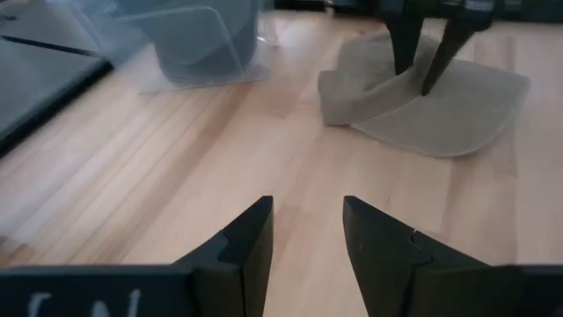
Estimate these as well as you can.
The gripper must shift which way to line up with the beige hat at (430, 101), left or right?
right
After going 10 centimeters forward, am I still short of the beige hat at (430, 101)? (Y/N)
Y
